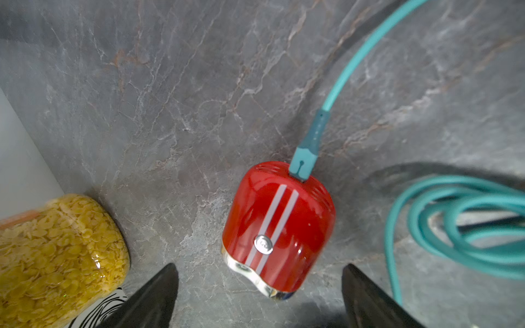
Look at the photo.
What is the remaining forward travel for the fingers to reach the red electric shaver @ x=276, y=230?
0.2 in
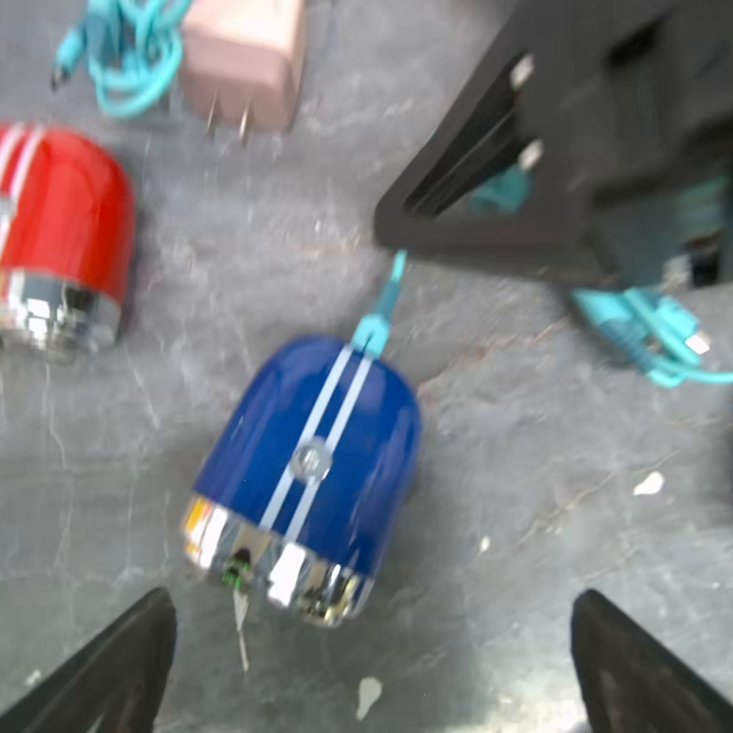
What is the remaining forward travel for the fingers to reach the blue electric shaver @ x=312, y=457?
0.8 in
